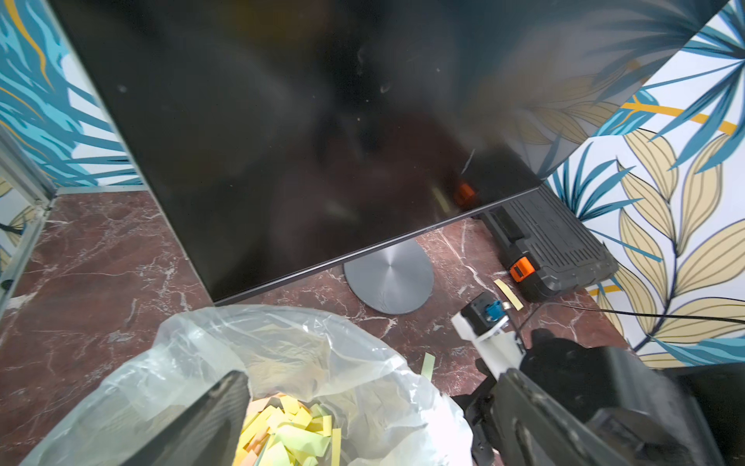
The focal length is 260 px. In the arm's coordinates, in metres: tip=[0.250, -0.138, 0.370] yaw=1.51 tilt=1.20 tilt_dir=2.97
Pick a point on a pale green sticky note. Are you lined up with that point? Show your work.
Pale green sticky note: at (298, 439)
Where the gripper would land if lowered vertically: (305, 444)
Offset right in the picture: about -0.008 m
Offset up in the picture: about 0.005 m
Picture right, in the arm's axes = (cos(yaw), sin(yaw)) = (cos(1.51), sin(1.51)) = (0.061, 0.998)
Picture up, in the arm's axes = (-sin(yaw), cos(yaw)) = (-0.998, 0.061)
Move = offset right * picture right + offset up * picture up = -0.008 * (0.061, 0.998) + 0.005 * (-0.998, 0.061) = (-0.005, -0.008) m
Goal = tip + move = (0.250, -0.138) + (-0.005, -0.008) = (0.245, -0.146) m
Distance to move = sqrt((-0.005)^2 + (-0.008)^2) = 0.009 m
Lined up (within 0.02 m)? 0.009 < 0.02, so yes
